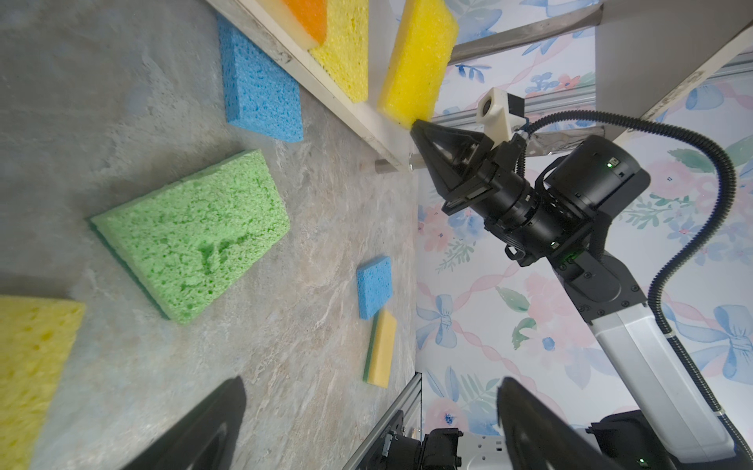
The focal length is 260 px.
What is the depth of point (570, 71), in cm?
64.4
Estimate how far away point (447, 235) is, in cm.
81.0
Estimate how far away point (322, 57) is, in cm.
20.1
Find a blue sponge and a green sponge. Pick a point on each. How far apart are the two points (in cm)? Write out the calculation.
Blue sponge: pixel (375, 273), depth: about 44.7 cm
Green sponge: pixel (191, 234), depth: about 16.5 cm
Offset across the image: about 13.2 cm
Depth offset = 44.7 - 16.5 = 28.2 cm
Total distance = sqrt(offset across the image^2 + depth offset^2) = sqrt(13.2^2 + 28.2^2) = 31.1 cm
